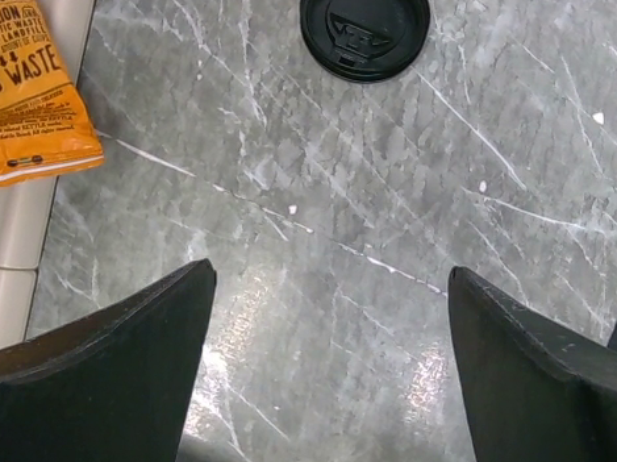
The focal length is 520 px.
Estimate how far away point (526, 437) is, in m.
0.085
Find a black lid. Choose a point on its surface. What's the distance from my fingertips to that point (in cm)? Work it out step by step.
Where the fingertips would meet: pixel (329, 277), depth ≈ 14.9 cm
Black lid: pixel (365, 19), depth ≈ 37.4 cm
Ahead = object depth - fingertip depth = 37.4 - 14.9 = 22.5 cm
Right of the fingertips ≈ 1.7 cm
Down from the fingertips ≈ -16.1 cm
Total distance = sqrt(ahead^2 + right^2 + down^2) = sqrt(22.5^2 + 1.7^2 + (-16.1)^2) = 27.7 cm
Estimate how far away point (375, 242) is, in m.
0.380
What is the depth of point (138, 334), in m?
0.099
